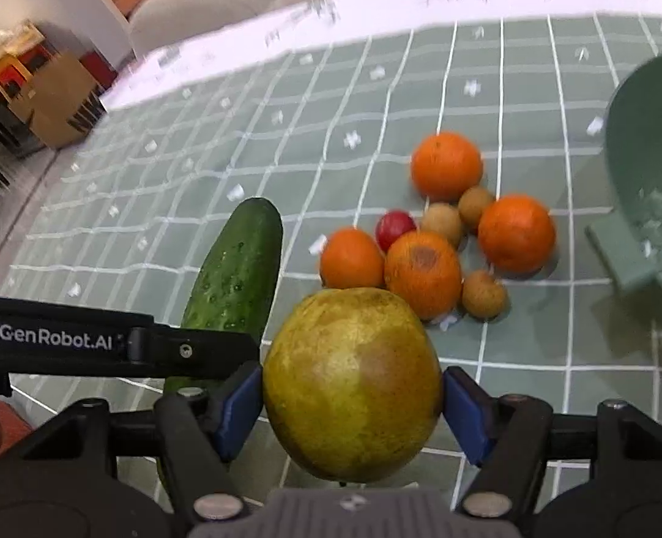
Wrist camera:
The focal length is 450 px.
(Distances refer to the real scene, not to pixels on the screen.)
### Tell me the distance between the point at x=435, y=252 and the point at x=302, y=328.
roughly 122 millimetres

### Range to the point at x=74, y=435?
roughly 78 millimetres

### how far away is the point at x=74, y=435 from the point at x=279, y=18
roughly 644 millimetres

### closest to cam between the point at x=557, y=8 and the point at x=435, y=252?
the point at x=435, y=252

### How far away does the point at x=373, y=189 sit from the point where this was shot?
roughly 325 millimetres

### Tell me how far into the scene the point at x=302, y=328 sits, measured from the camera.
roughly 127 millimetres

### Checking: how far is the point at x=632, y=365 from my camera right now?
roughly 191 millimetres

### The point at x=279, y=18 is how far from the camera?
roughly 588 millimetres

